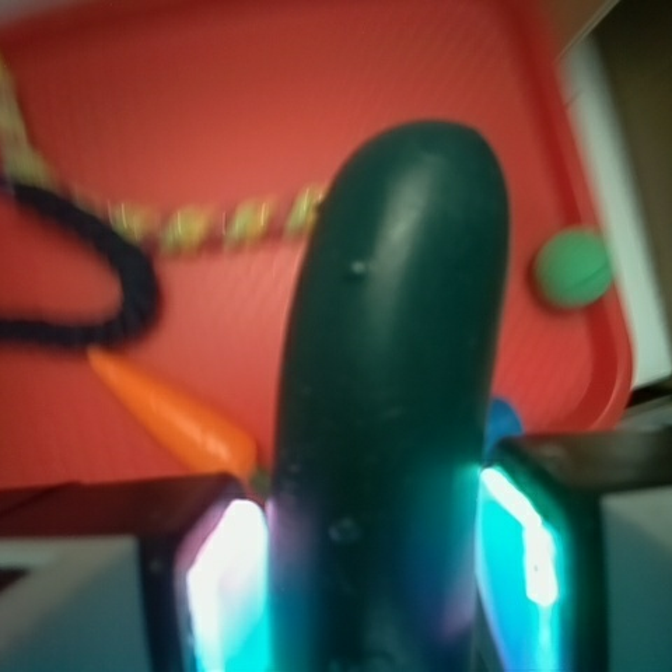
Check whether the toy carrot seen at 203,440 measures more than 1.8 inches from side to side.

No.

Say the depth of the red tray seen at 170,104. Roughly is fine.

9 inches.

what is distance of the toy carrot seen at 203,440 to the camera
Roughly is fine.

8 inches.

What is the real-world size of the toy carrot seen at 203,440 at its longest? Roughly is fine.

4 inches.

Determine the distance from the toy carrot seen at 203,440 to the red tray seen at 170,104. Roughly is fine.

7 inches.

